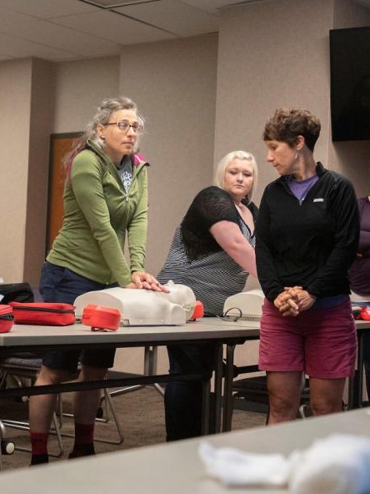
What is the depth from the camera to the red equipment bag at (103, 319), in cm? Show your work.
Edges: (81, 315), (121, 321)
True size across the view ≈ 12.3 cm
Size in the image = √((121 - 81)² + (321 - 315)²) = 40 px
Focal length ≈ 930 px
Depth = focal length × true size / size in the image = 930 × 12.3 / 40 = 286.0 cm
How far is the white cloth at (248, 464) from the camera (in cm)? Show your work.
Edges: (197, 451), (297, 463)
True size across the view ≈ 9.4 cm
Size in the image = √((297 - 197)² + (463 - 451)²) = 101 px
Depth = focal length × true size / size in the image = 930 × 9.4 / 101 = 86.6 cm
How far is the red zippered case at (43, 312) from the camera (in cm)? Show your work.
Edges: (12, 312), (75, 316)
True size across the view ≈ 19.7 cm
Size in the image = √((75 - 12)² + (316 - 312)²) = 63 px
Depth = focal length × true size / size in the image = 930 × 19.7 / 63 = 290.8 cm
